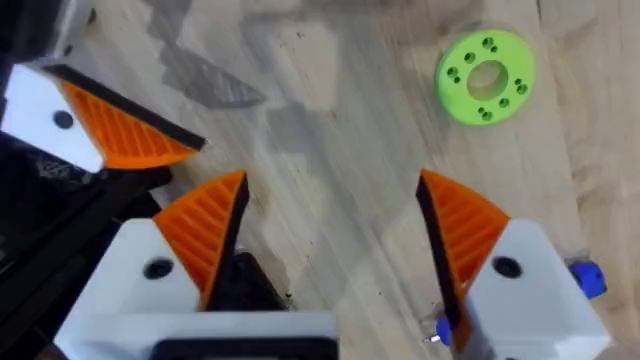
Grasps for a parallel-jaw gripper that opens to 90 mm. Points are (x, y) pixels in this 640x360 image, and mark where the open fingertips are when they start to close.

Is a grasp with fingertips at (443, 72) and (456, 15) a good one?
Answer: No

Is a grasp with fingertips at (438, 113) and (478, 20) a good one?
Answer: Yes

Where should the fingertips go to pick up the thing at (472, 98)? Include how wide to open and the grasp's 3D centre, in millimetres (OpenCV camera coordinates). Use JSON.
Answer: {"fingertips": [[447, 124], [482, 73]], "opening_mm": 57, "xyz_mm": [138, -74, 362]}

